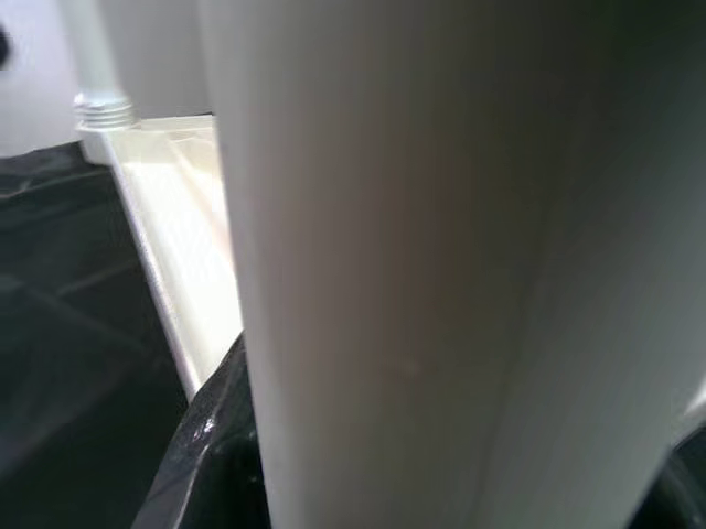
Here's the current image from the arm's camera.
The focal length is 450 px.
(1) What depth does the camera see the point at (609, 288) at? Use a full sentence.
Solution: Judging by eye, the point at (609, 288) is 4.9 cm from the camera.
(2) Please compute the straight-line distance between the point at (463, 328) and the point at (609, 288). Use a full sentence.
Solution: The direct distance between the point at (463, 328) and the point at (609, 288) works out to 1.7 cm.
(3) How far back from the lens is the point at (545, 476)? Use a full sentence.
Solution: Seen from the camera, the point at (545, 476) lies at a depth of 6.3 cm.
(4) Say the depth of the point at (463, 328). Use a full sentence.
Solution: The point at (463, 328) appears at a camera distance of 5.2 cm.
(5) distance from camera to the point at (341, 122)? Tell me briefly.
Solution: The camera depth at the point at (341, 122) is 4.9 cm.
